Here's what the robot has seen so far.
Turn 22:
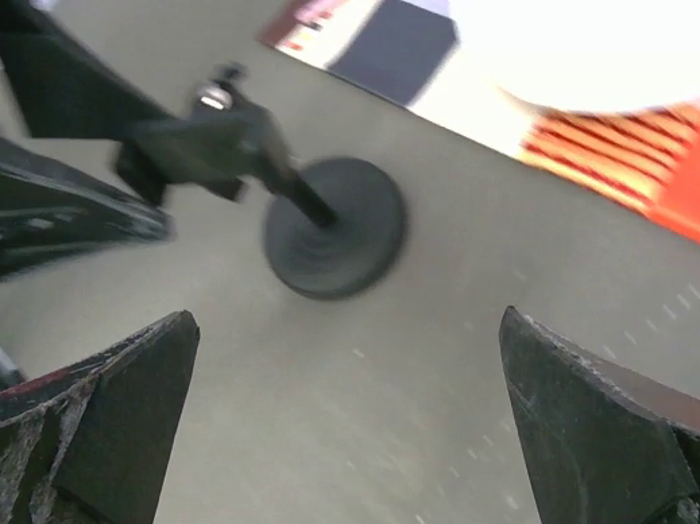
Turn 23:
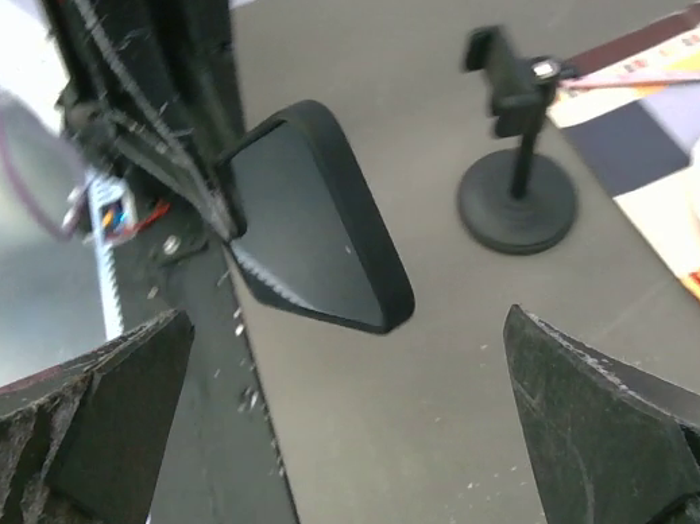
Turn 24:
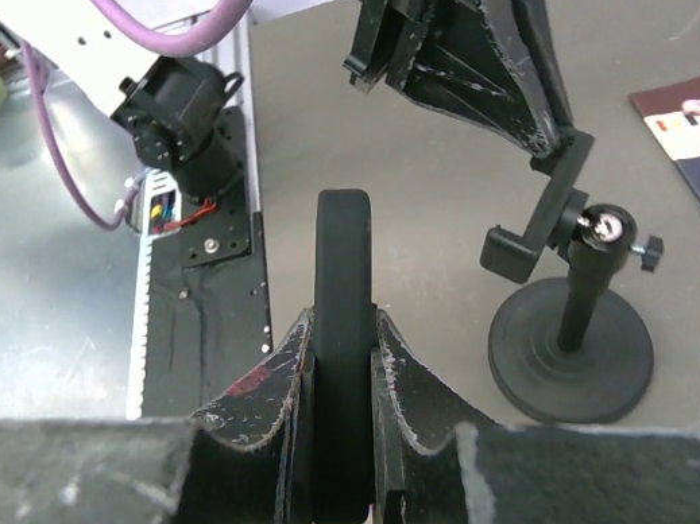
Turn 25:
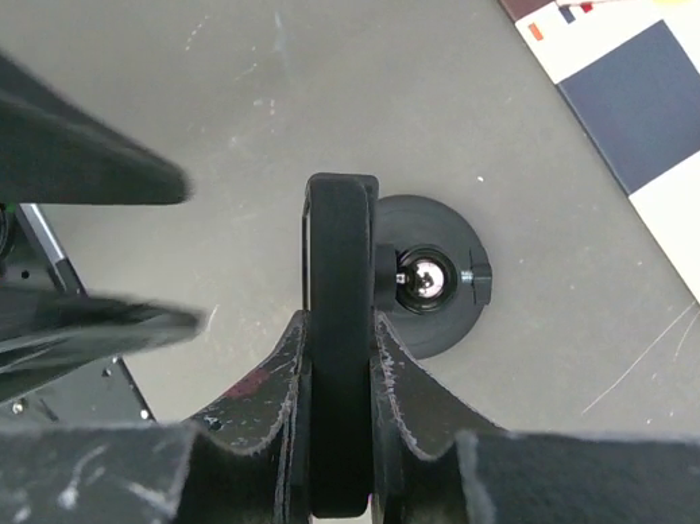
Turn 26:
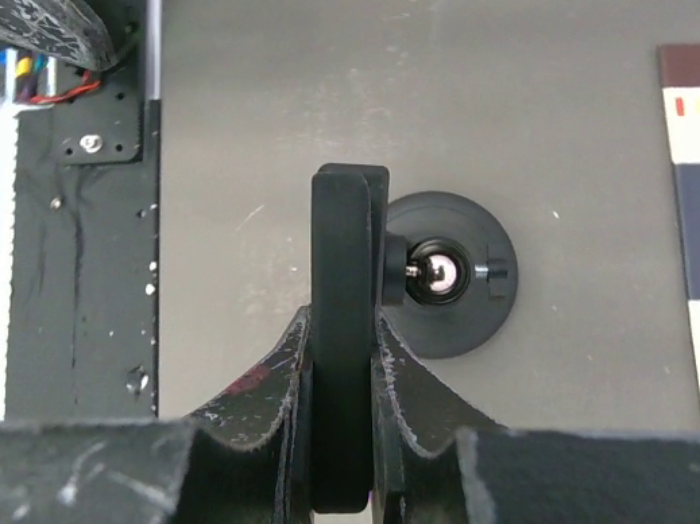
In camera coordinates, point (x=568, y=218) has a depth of 35 cm.
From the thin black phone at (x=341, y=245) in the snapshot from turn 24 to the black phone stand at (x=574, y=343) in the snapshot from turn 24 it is 29 cm.
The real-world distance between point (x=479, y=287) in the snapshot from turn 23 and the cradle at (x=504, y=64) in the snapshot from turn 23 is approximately 20 cm.
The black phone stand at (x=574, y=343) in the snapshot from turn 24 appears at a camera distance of 35 cm.
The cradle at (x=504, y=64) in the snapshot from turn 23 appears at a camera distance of 34 cm.
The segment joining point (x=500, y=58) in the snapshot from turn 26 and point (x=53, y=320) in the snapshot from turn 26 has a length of 38 cm.
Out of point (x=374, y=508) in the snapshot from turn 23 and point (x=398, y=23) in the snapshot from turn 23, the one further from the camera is point (x=398, y=23) in the snapshot from turn 23.
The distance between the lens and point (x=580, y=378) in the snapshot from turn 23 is 10 cm.
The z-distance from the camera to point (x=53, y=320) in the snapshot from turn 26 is 39 cm.
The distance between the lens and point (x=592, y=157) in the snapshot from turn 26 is 35 cm.
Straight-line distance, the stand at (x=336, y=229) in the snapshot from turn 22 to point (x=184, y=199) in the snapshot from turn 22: 15 cm.
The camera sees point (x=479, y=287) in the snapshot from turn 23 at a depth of 47 cm.
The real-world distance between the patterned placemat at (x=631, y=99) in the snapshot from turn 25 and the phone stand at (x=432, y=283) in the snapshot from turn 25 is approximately 19 cm.
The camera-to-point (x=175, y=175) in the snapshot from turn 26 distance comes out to 40 cm.
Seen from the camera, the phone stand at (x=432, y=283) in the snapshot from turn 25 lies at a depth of 35 cm.
